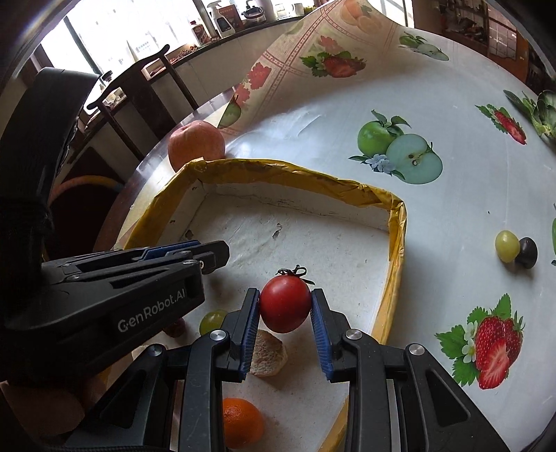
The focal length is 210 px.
**Turn the image upside down: which of the red cherry tomato at (284, 301) or the orange at (244, 414) would now appear lower?**
the red cherry tomato

**If detections are sorted by top-left-origin y in ascending order, which comes first, the green grape at (213, 321) or the orange at (244, 414)?**
the green grape

